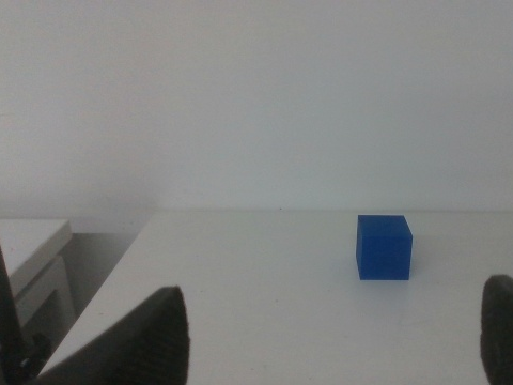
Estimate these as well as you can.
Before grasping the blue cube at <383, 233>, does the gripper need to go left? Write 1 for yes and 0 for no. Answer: 0
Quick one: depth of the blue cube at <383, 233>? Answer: 488 millimeters
